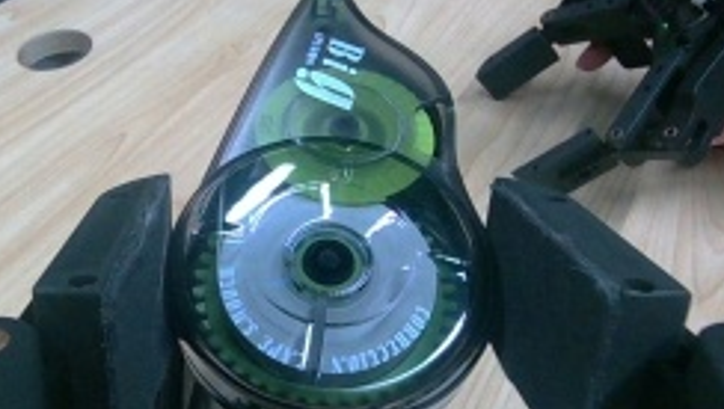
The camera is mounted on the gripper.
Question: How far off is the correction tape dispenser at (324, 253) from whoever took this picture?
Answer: about 9.4 cm

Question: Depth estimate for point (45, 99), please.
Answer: about 36.5 cm

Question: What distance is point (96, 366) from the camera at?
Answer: about 6.8 cm

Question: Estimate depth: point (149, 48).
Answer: about 40.6 cm

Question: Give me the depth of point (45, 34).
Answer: about 41.6 cm

